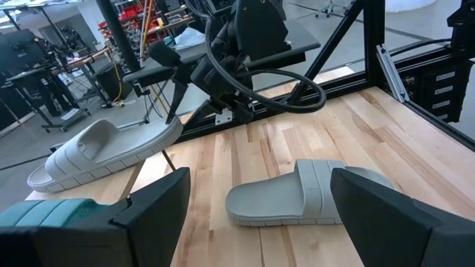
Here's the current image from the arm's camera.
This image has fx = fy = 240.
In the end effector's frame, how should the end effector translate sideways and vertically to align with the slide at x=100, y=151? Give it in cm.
Shift 22 cm to the left and 9 cm down.
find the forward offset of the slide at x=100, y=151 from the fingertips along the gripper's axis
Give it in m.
0.24 m from the fingertips.
